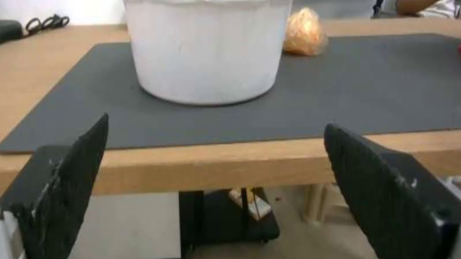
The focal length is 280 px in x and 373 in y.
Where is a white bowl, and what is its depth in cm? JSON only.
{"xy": [206, 40], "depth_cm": 30.4}
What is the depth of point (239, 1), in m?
0.287
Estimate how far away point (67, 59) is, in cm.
54.1
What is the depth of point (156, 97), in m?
0.372
